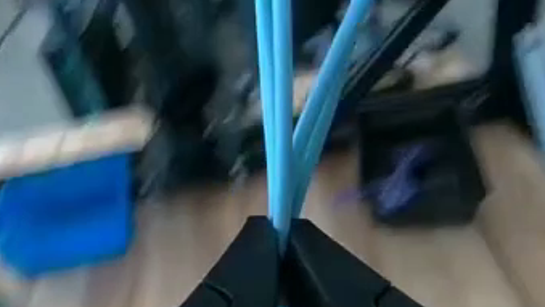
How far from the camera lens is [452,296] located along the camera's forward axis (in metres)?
0.449

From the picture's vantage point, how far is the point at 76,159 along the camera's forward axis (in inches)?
28.09

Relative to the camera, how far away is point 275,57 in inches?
3.81

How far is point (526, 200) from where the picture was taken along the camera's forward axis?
0.520 metres

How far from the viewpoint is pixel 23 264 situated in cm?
52.3

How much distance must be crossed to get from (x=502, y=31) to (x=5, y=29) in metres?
4.046

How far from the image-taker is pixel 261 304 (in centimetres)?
6.9

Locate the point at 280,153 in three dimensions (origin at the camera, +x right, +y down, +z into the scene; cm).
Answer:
(0.1, 0.0, 10.0)

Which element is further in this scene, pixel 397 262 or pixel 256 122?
pixel 256 122

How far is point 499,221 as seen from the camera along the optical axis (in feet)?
1.657

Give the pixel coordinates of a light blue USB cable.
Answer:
(280, 60)

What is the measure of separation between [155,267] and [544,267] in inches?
14.22

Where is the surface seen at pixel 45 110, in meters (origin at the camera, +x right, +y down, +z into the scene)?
(-1.215, -0.233, 2.704)

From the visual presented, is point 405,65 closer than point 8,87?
Yes

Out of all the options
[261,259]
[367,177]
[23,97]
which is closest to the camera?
[261,259]

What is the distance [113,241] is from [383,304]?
19.84 inches

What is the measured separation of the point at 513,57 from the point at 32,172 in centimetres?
60.8

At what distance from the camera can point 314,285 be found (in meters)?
0.078
